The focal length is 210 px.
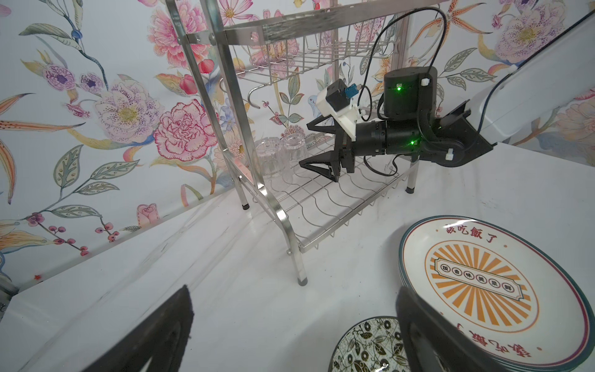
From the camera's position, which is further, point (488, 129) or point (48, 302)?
point (48, 302)

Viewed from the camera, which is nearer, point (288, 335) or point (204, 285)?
point (288, 335)

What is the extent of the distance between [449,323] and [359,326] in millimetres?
176

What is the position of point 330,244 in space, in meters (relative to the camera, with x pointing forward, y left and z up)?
(0.395, -0.068, -0.113)

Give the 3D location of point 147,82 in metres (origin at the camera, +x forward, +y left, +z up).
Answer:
(0.434, 0.304, 0.191)

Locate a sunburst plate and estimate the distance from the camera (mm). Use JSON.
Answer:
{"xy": [482, 290], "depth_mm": 285}

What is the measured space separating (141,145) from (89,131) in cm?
8.6

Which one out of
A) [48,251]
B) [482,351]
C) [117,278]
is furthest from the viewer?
[48,251]

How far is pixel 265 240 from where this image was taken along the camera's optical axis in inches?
16.71

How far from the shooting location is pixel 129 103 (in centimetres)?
43.0

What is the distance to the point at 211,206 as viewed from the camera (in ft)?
1.74

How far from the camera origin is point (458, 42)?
624 millimetres

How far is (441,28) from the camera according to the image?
647mm

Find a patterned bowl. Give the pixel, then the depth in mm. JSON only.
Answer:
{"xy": [370, 348], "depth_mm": 219}

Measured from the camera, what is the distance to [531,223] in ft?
1.22

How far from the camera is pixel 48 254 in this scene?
1.471 feet

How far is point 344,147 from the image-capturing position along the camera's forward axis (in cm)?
35.9

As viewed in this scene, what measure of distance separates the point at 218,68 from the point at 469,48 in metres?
0.71

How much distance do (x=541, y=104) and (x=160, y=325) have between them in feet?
1.28
